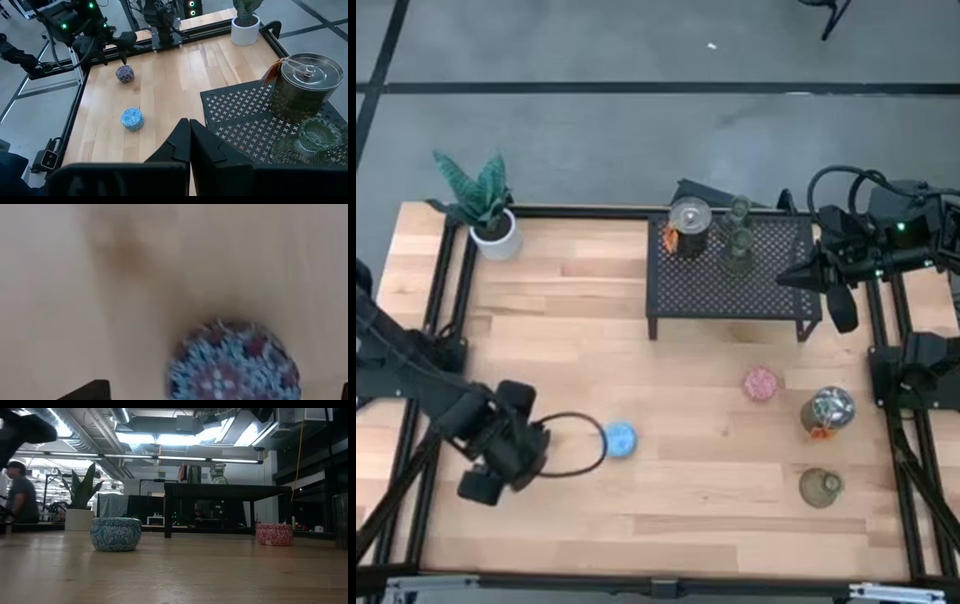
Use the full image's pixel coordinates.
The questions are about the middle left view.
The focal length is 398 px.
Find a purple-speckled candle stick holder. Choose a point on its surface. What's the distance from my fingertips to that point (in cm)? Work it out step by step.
Where the fingertips would meet: pixel (224, 398), depth: about 11.0 cm
Purple-speckled candle stick holder: pixel (229, 386), depth: about 17.1 cm
Ahead = object depth - fingertip depth = 17.1 - 11.0 = 6.1 cm
Right of the fingertips: about 0.8 cm
Down from the fingertips: about 0.6 cm
Distance = sqrt(ahead^2 + right^2 + down^2) = sqrt(6.1^2 + 0.8^2 + 0.6^2) = 6.2 cm
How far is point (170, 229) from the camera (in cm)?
19.0
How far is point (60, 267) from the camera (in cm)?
19.4
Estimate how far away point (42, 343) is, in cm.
20.5
